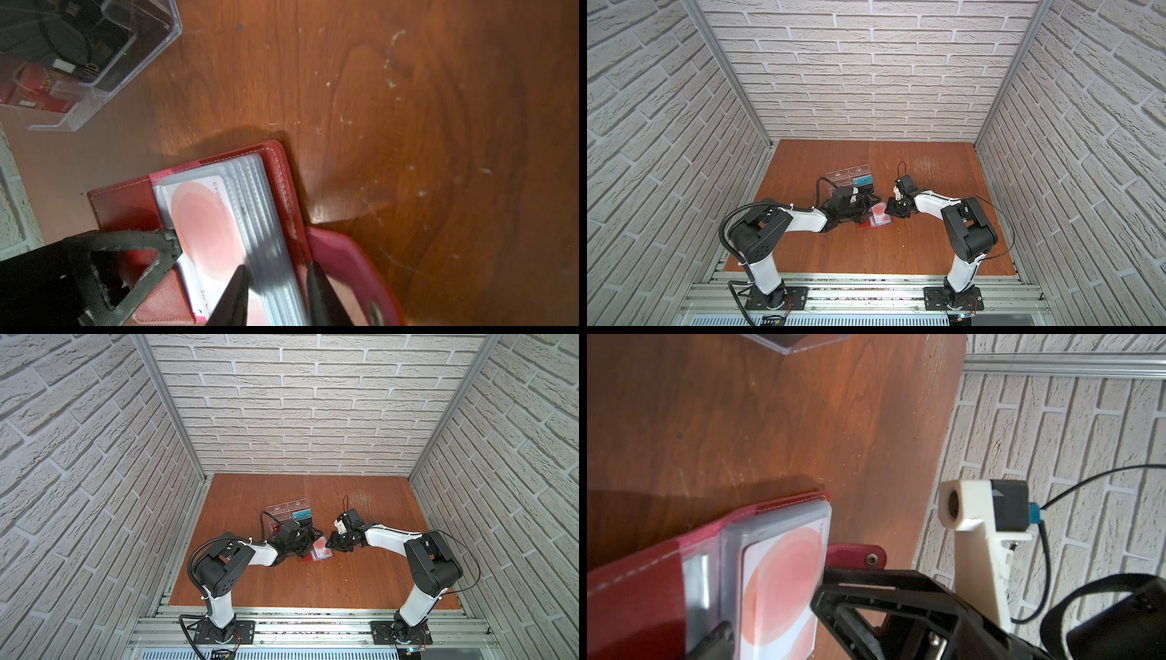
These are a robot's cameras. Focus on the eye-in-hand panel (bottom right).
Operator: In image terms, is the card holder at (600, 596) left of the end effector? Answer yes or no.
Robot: yes
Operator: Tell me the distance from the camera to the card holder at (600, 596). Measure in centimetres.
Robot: Close to 6.3 cm.
